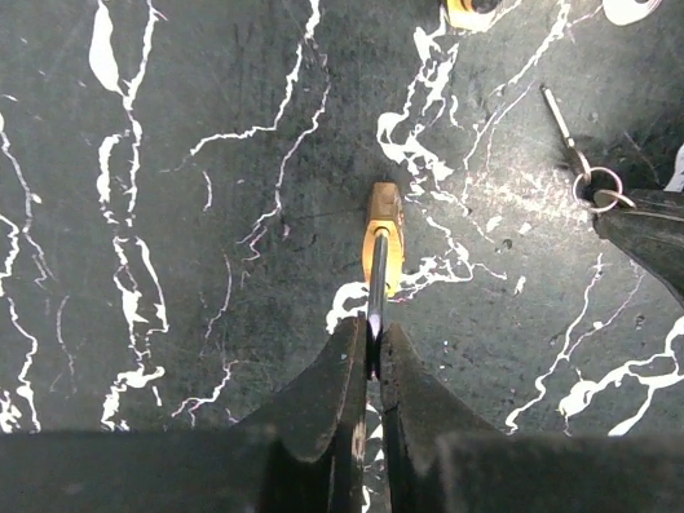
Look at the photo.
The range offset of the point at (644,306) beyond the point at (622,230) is 4.1 cm.
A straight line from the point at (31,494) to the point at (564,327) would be 21.4 cm long.
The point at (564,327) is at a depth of 21.8 cm.
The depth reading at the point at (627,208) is 16.9 cm.
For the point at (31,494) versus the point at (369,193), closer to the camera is the point at (31,494).
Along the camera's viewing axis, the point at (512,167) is 19.1 cm out.
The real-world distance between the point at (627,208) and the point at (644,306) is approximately 6.0 cm.
